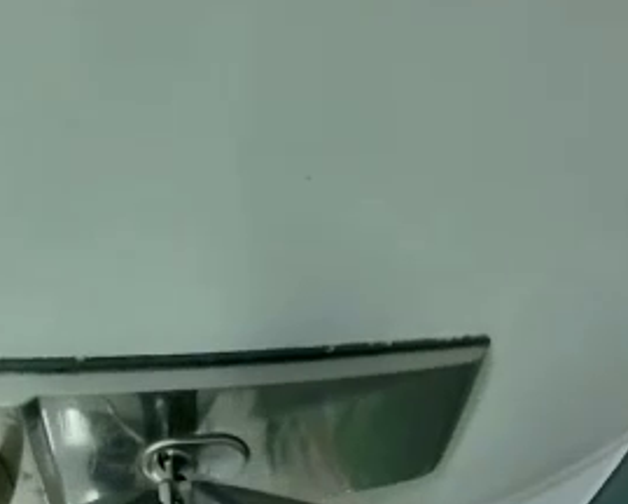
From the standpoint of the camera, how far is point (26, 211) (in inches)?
3.58

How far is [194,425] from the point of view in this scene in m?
0.126

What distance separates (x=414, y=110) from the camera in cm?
14.4

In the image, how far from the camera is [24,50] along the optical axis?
8.1 cm

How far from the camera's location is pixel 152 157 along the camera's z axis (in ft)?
0.349

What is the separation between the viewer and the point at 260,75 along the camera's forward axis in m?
0.116

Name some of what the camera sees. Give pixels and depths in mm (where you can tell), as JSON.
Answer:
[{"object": "white door", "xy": [199, 57], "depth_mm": 107}, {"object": "lock plate", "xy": [360, 400], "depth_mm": 161}, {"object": "small key ring", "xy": [199, 453]}]

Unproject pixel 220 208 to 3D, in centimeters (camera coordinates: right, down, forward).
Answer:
(-3.1, -1.5, 12.0)

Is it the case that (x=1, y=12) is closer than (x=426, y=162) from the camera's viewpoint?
Yes

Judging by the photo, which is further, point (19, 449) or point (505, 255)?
point (505, 255)

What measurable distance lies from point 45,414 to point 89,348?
0.123ft

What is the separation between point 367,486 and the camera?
18.7cm

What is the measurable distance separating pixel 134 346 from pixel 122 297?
0.020 metres

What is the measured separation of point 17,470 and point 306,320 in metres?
0.141

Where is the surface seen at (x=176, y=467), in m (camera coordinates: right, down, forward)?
(-0.049, 0.085, 0.116)

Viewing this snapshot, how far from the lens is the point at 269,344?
138 mm

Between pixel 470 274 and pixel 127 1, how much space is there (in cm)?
17.6
